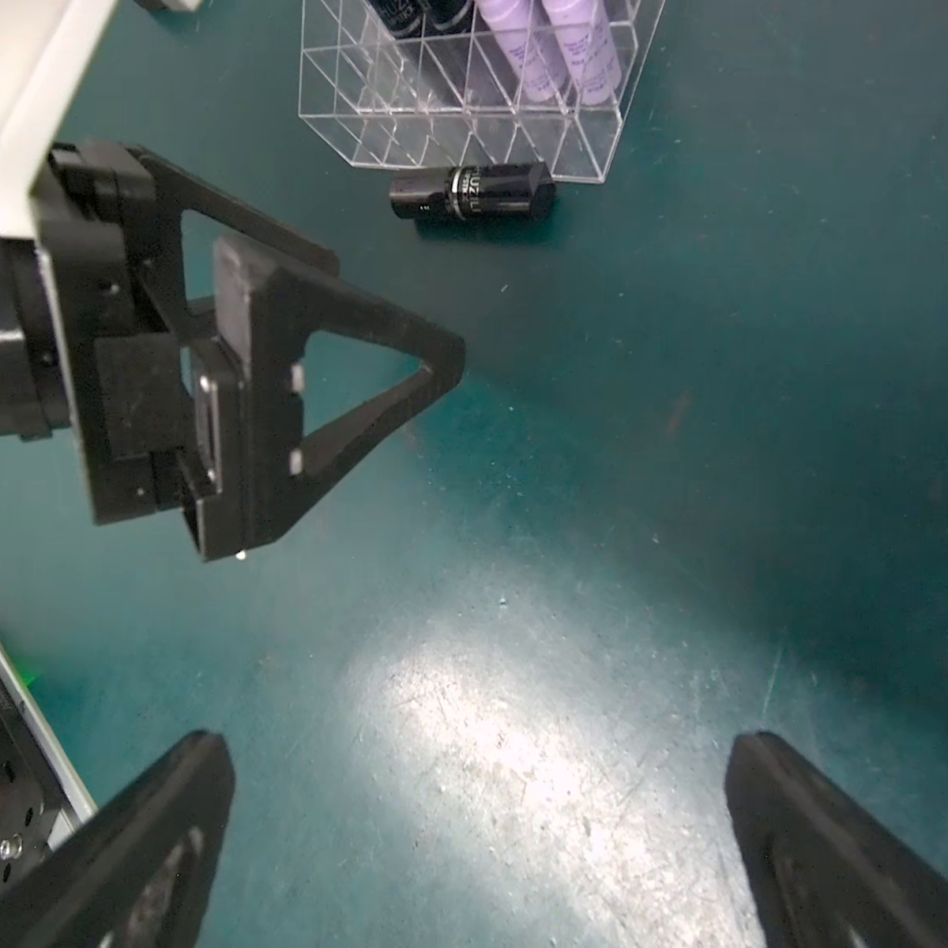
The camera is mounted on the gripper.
the organizer at pixel column 523, row 90 alignment move from the gripper axis ... right by 2 cm and up by 12 cm
distance from camera to the organizer at pixel column 523, row 90 ... 24 cm
